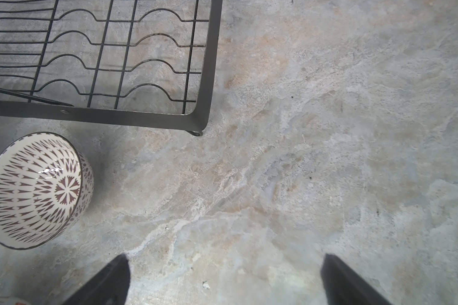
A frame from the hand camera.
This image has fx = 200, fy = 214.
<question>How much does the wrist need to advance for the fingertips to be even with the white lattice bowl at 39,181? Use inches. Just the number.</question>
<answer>6.0</answer>
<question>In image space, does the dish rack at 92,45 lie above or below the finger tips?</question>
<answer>above</answer>
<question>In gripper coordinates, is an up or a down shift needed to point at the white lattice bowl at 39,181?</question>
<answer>down</answer>
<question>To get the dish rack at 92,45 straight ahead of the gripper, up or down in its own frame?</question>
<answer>up</answer>
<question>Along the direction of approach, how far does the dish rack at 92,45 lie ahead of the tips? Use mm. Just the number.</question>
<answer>272</answer>
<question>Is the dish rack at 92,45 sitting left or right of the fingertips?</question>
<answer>left</answer>
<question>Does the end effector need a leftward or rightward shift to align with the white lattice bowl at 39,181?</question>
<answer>left</answer>
